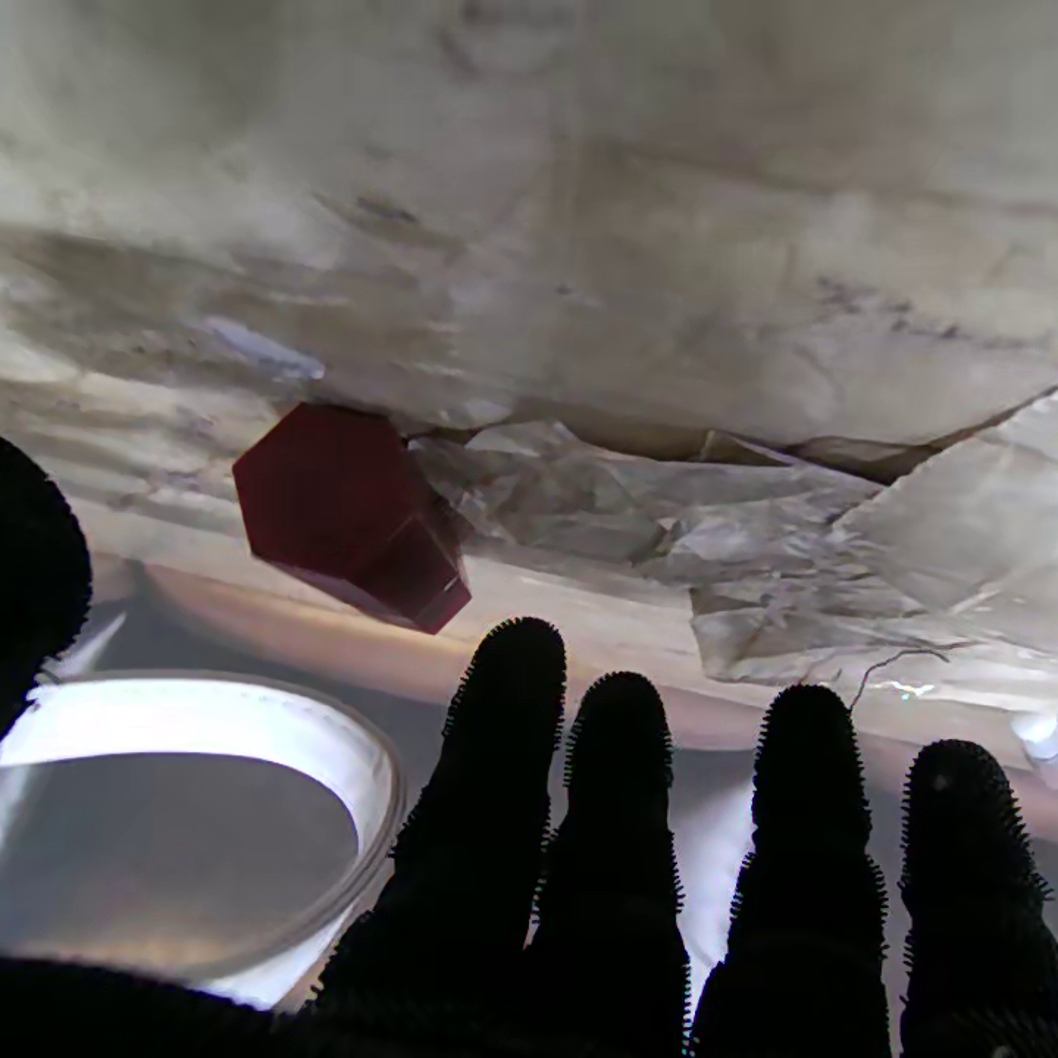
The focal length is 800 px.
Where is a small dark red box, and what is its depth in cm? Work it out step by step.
Location: (351, 517)
Opposite edges: (322, 590), (401, 435)
Span in the image = √((401 − 322)² + (590 − 435)²) = 174 px
Actual span ≈ 2.1 cm
Distance = focal length × actual span / span in the image = 800 × 2.1 / 174 = 9.7 cm
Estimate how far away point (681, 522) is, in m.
0.105
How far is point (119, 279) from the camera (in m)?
0.083
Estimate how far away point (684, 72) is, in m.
0.042
